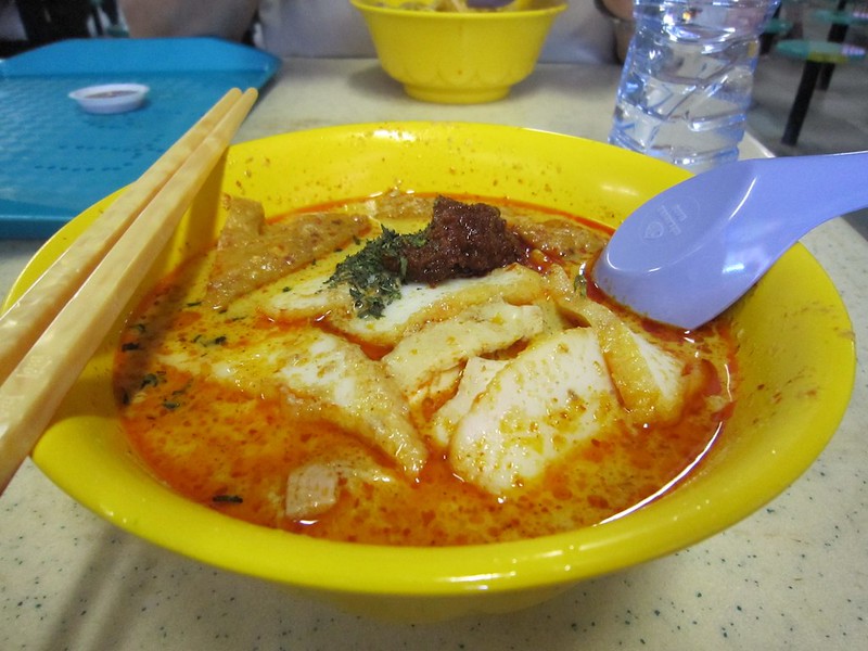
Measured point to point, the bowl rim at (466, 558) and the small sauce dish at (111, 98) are 523 mm apart.
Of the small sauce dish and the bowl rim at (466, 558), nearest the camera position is the bowl rim.
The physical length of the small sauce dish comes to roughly 59 mm.
